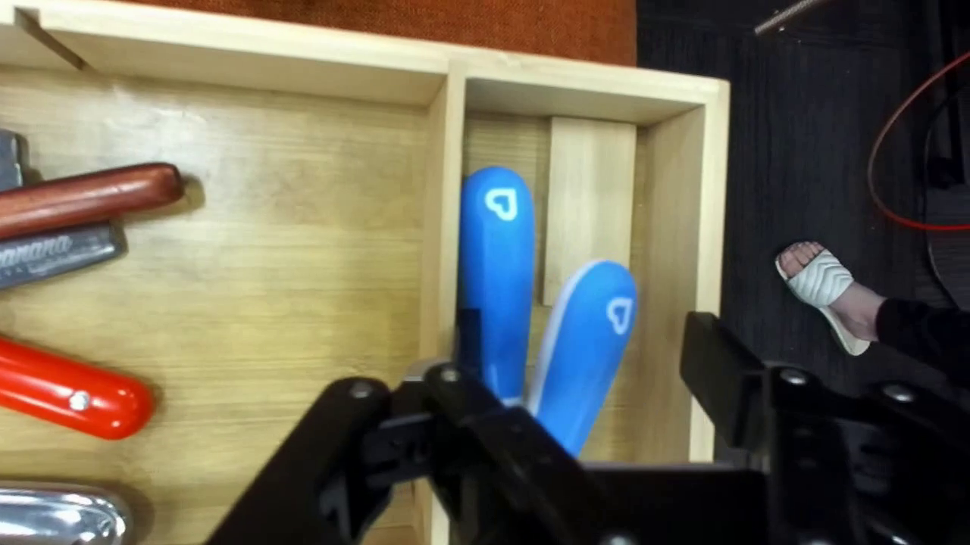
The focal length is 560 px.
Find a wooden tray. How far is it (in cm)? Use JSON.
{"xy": [712, 188], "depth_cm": 17.3}
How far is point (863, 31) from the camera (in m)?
1.049
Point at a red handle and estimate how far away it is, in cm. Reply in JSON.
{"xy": [69, 390], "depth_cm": 16.0}
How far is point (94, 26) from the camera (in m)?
0.134
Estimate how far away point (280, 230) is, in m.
0.182
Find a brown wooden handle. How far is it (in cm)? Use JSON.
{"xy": [92, 199], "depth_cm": 15.3}
